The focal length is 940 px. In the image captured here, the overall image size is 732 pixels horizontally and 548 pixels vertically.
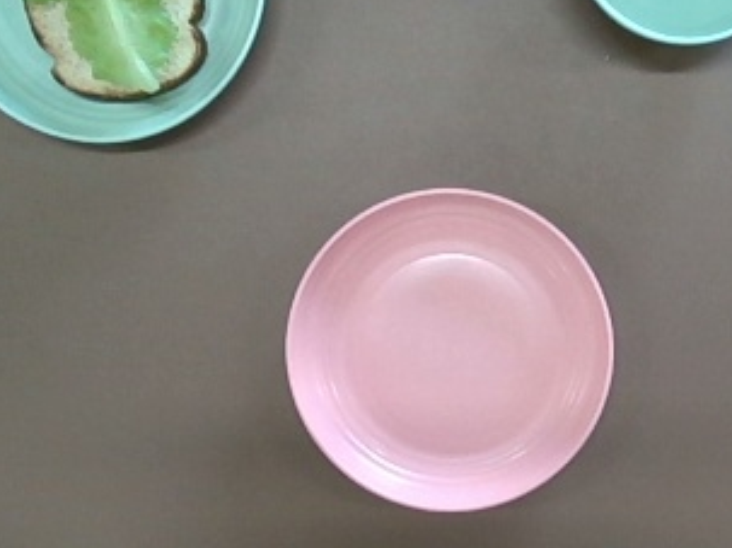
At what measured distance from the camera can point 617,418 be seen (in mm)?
580

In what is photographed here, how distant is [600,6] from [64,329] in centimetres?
38.5

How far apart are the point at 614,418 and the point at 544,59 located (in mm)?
230

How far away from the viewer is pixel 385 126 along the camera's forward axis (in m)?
0.590

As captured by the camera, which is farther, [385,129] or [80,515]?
[80,515]

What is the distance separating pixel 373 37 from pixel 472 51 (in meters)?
0.061

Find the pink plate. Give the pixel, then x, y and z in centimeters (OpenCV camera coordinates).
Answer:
[448,351], at (5.3, 4.9, 58.9)

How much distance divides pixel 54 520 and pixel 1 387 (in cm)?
9.2

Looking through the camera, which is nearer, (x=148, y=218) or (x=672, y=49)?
(x=672, y=49)

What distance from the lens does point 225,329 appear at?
0.610 metres

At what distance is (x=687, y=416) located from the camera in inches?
22.56

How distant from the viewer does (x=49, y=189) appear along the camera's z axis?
0.619 meters

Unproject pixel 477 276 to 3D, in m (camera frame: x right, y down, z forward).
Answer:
(0.070, 0.002, 0.583)

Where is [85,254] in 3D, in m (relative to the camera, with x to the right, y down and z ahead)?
(-0.173, -0.011, 0.619)

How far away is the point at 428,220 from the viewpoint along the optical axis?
577 mm

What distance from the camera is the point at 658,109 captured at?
56.6 cm

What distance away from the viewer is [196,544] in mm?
620
